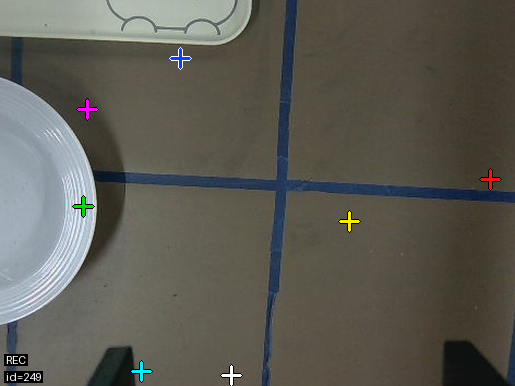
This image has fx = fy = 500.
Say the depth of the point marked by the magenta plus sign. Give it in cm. I'd say 45.4 cm.
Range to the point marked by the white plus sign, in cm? The camera is 49.7 cm from the point marked by the white plus sign.
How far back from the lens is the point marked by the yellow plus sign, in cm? It's about 47.8 cm away.
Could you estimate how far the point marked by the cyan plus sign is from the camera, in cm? Depth: 49.3 cm.
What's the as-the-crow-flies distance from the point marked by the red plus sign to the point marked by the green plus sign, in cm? That's roughly 37.5 cm.
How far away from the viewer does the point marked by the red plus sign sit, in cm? Its depth is about 47.6 cm.
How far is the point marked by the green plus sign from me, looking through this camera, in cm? Looks like 44.5 cm.
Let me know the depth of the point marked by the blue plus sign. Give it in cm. Around 45.0 cm.
